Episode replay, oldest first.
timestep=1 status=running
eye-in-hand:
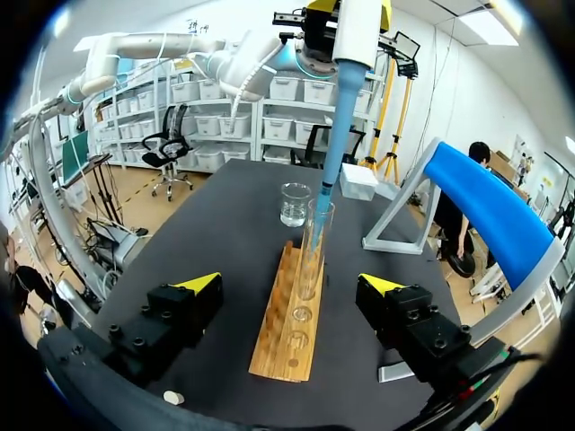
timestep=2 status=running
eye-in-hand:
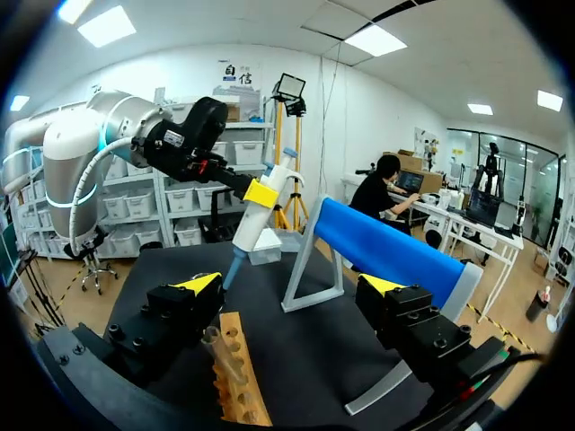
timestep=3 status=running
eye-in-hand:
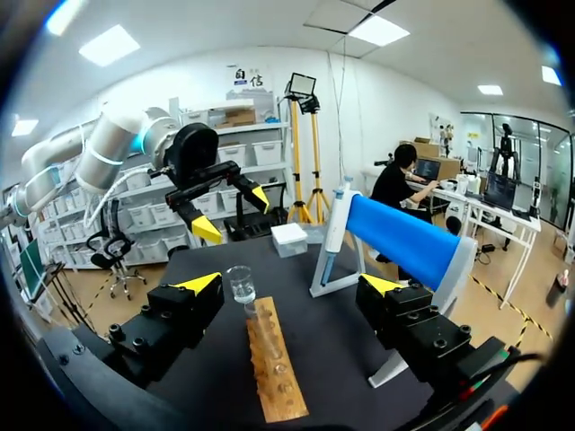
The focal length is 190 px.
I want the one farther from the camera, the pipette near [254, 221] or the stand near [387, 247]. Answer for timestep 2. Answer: pipette
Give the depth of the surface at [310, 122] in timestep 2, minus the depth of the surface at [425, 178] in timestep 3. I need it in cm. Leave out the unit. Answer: 74.3
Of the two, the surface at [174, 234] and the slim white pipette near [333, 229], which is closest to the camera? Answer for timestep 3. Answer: slim white pipette near [333, 229]
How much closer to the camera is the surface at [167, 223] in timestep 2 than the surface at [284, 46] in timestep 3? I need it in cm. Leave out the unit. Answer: 28.5
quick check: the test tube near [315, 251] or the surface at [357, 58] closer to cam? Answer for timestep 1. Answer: surface at [357, 58]
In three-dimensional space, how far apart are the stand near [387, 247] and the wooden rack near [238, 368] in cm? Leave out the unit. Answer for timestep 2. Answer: 25.5
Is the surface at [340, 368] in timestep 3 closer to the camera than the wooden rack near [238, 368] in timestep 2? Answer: No.
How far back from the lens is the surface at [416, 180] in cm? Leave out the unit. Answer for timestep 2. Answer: 171.7
